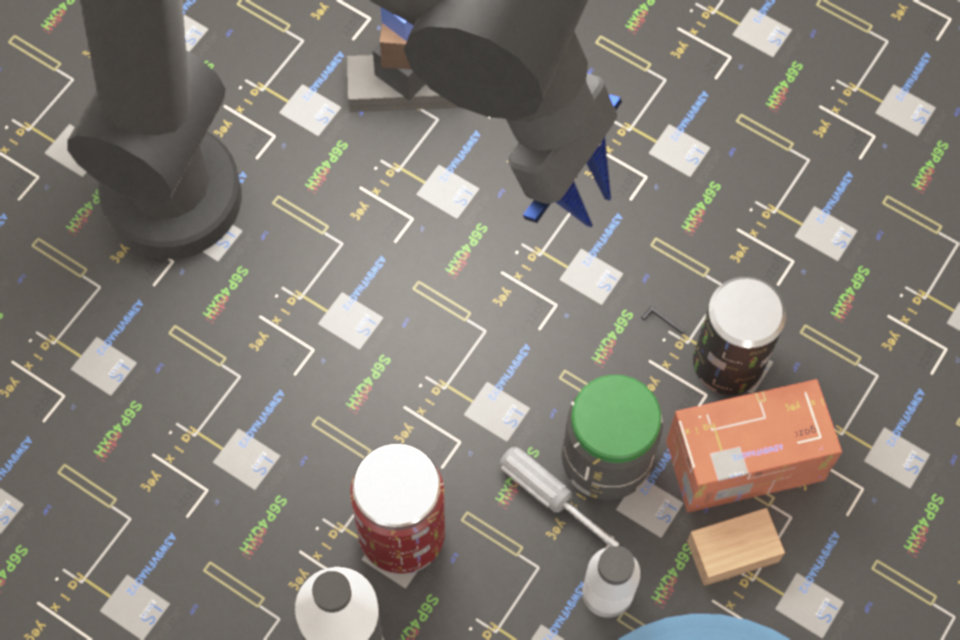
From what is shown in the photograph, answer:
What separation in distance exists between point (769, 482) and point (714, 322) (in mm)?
152

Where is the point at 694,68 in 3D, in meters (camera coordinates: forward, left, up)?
(1.716, -0.213, 0.249)

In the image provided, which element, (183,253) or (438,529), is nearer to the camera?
(438,529)

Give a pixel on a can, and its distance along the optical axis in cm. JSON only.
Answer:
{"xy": [738, 335], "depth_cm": 146.9}

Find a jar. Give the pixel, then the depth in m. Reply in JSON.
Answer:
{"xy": [611, 437], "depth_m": 1.442}

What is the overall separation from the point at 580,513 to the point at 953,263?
439mm

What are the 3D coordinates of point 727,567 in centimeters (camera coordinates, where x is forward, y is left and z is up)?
(148.4, -21.2, -21.2)

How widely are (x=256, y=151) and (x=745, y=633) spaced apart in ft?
2.129

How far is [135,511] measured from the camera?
152.8 cm

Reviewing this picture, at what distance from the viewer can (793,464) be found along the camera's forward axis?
58.02 inches

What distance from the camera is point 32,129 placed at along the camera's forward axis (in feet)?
5.513

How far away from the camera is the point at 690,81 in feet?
5.609

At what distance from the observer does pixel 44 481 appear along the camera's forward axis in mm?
1538

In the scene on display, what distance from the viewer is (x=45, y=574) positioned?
1.505m

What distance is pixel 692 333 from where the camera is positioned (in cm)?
160.2

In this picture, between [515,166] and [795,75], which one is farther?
[795,75]

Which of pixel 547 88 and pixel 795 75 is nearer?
pixel 547 88

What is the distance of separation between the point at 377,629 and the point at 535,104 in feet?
1.574

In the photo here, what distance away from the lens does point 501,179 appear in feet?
5.459
